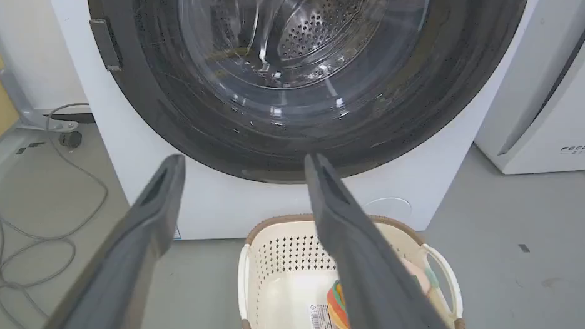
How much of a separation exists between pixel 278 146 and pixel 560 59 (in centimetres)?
66.2

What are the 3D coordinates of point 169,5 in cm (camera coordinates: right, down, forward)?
(-15.2, -19.6, 35.0)

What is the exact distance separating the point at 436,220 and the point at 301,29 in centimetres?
56.8

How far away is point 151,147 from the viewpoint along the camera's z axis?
0.478 meters

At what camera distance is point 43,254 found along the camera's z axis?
634mm

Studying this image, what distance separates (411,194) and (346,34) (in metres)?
0.333

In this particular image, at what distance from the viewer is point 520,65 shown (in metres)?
0.784

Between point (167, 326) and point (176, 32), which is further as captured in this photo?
point (167, 326)

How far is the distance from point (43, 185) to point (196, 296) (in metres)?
0.589

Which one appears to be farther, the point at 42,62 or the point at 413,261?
the point at 42,62

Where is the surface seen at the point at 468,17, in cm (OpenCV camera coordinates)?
(20.3, -17.0, 36.6)

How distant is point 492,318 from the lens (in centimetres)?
60.9

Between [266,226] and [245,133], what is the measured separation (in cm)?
17.9

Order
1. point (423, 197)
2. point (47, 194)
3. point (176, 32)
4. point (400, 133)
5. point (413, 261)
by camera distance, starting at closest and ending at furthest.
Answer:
point (176, 32) → point (400, 133) → point (413, 261) → point (423, 197) → point (47, 194)

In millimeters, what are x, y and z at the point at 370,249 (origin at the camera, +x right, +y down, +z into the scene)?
(16, 19, 71)

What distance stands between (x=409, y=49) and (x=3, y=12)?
1.066m

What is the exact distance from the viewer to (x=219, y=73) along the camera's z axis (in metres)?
0.440

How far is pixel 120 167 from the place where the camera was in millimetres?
501

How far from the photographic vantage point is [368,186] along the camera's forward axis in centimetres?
59.2

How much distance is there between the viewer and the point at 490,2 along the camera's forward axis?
35.1 cm

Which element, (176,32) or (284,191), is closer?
(176,32)

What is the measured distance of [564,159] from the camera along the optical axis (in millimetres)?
864

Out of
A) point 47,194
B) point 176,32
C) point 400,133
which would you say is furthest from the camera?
point 47,194
